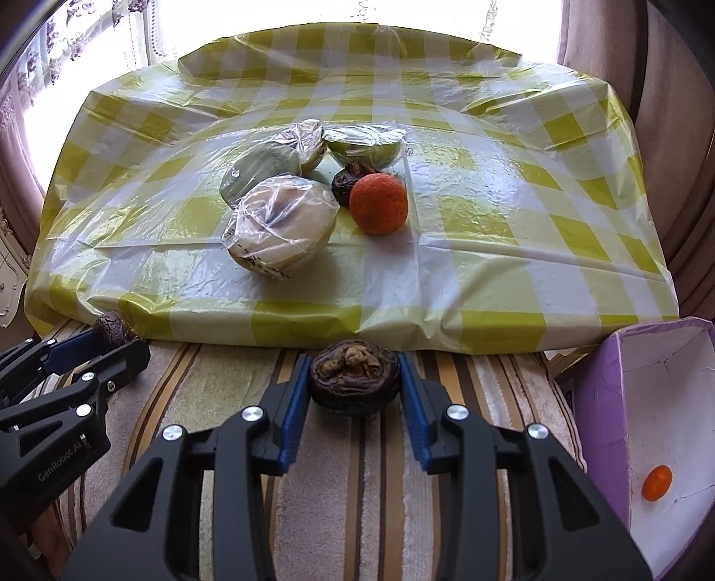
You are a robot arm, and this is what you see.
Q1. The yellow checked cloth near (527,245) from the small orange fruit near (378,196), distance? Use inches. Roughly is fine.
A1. about 5 inches

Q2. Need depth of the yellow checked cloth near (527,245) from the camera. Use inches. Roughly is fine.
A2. about 7 inches

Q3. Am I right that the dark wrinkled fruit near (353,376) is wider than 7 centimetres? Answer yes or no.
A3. no

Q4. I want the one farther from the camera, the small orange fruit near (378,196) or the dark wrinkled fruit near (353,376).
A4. the small orange fruit

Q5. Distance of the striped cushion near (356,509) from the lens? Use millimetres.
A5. about 84 millimetres

